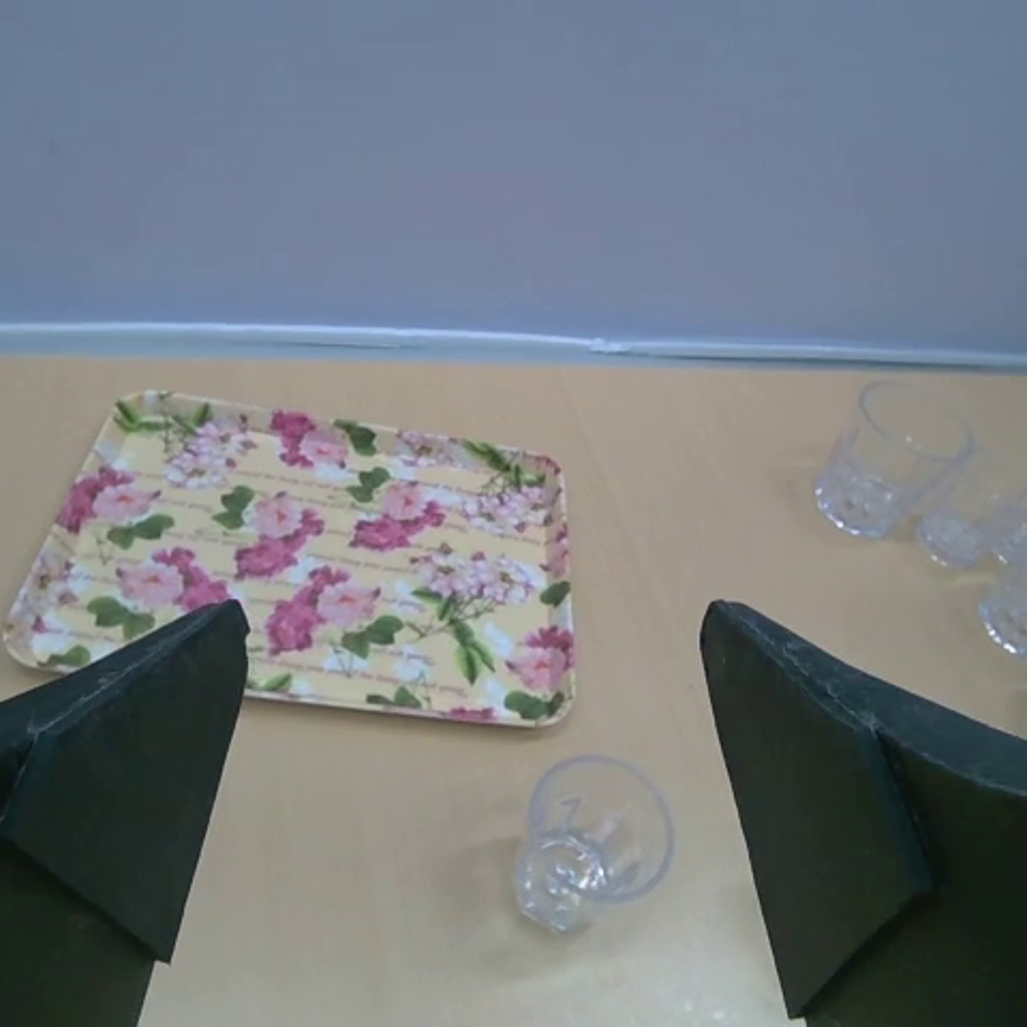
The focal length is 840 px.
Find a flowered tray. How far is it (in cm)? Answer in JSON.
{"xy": [394, 561], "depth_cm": 50.7}
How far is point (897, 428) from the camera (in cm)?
67.7
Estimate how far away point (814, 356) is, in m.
0.797
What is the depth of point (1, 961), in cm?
7.9
